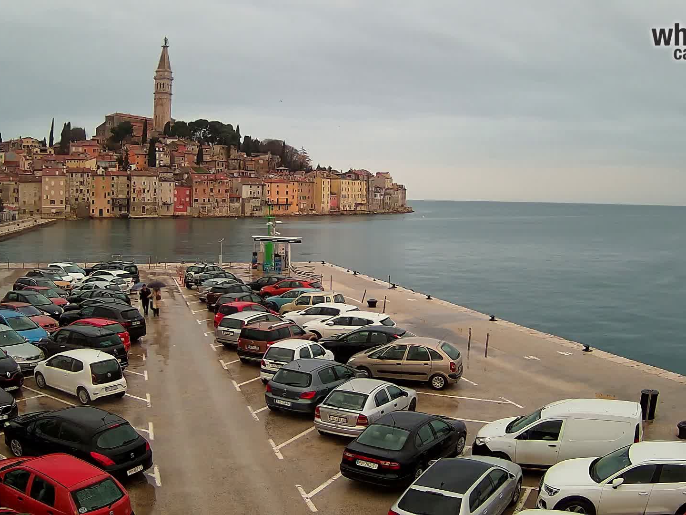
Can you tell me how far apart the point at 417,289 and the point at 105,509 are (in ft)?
158

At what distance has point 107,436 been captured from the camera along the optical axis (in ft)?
30.3

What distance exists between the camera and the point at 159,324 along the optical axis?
21.8 metres

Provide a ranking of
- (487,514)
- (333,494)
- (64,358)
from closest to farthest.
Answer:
1. (487,514)
2. (333,494)
3. (64,358)

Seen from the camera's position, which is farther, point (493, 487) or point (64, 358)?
point (64, 358)

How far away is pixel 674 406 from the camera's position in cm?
1395

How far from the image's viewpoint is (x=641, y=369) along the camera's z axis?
17.4 m

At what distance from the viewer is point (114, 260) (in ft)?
199

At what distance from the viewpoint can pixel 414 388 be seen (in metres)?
14.8

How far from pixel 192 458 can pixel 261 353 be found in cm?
601

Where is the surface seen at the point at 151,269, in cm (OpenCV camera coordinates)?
(-1153, 74, 3998)

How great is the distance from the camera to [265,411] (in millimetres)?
12949

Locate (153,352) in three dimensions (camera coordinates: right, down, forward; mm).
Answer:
(-5067, 2545, 17748)

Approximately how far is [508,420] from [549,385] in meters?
5.19

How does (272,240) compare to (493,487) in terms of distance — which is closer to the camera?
(493,487)

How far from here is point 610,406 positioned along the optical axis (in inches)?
401

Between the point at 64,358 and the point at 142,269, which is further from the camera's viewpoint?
the point at 142,269

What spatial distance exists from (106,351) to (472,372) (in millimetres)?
8667

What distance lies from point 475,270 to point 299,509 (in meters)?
63.7

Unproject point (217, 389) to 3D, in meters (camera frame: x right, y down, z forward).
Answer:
(-2.71, 2.85, 14.37)

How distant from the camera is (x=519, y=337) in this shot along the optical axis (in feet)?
69.8

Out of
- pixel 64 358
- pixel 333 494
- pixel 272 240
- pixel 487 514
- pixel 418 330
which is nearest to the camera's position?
pixel 487 514

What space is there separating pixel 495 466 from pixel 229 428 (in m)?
5.35
